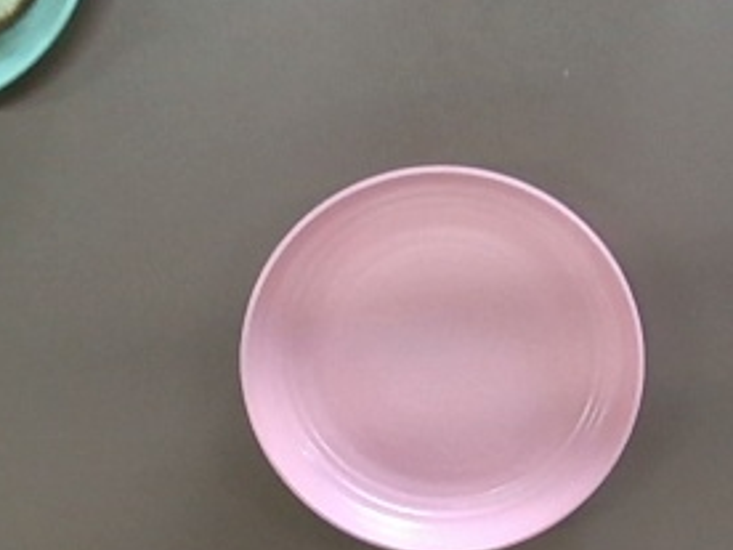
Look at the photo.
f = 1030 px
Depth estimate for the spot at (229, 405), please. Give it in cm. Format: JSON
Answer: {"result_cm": 54.3}
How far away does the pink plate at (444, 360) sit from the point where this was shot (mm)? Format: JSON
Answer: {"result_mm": 524}
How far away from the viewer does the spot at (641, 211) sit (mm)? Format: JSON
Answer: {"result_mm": 501}
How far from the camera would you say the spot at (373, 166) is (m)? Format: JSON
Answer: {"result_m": 0.513}
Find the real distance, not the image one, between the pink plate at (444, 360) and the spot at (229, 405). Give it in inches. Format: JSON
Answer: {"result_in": 4.5}
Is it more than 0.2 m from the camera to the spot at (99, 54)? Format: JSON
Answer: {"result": true}
